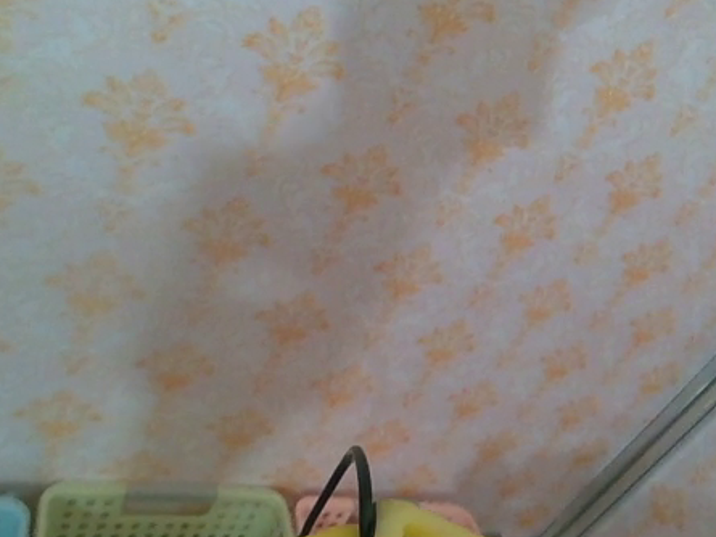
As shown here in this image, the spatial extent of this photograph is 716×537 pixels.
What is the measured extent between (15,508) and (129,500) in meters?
0.090

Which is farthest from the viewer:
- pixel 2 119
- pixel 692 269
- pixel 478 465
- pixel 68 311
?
pixel 478 465

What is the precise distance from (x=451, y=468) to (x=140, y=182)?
1.490ft

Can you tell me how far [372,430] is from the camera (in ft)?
1.923

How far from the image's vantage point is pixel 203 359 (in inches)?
18.58

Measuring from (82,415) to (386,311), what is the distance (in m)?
0.244

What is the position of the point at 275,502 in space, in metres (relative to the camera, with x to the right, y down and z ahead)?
(-0.077, 0.219, 0.579)

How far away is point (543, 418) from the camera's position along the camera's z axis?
65.8cm

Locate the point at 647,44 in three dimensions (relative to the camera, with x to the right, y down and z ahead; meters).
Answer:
(0.189, -0.146, 0.419)

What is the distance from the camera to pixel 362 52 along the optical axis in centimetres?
36.8

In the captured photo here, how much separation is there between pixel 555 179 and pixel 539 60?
0.310ft

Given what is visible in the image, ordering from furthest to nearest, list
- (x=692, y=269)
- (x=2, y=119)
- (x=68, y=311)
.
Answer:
(x=692, y=269) > (x=68, y=311) > (x=2, y=119)

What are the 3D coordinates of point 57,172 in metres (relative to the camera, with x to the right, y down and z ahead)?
(-0.169, -0.054, 0.358)

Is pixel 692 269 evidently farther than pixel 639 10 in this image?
Yes

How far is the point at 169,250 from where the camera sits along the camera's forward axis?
40.8 centimetres

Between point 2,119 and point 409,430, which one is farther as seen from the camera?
point 409,430

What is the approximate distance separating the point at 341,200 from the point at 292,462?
27.9cm

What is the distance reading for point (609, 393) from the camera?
664 mm

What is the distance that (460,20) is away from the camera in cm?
37.4

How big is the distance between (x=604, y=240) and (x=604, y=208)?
0.034m

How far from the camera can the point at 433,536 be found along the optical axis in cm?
7.7

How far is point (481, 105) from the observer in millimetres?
411

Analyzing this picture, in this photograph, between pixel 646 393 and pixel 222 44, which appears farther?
pixel 646 393
